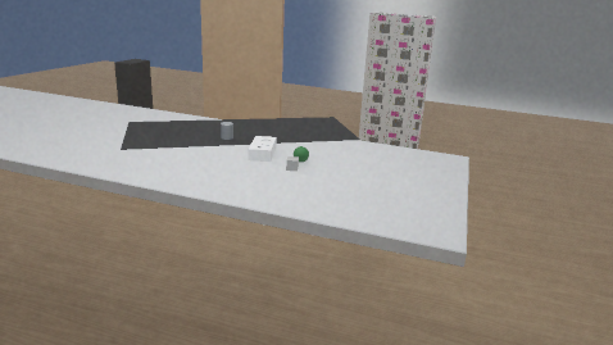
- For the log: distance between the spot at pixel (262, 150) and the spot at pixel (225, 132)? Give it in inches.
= 7.4
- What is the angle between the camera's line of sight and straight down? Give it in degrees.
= 68
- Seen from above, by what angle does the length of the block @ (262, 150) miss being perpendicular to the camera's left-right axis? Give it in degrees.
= 2
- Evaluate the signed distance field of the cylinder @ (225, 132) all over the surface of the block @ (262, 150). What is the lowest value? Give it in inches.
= 3.4
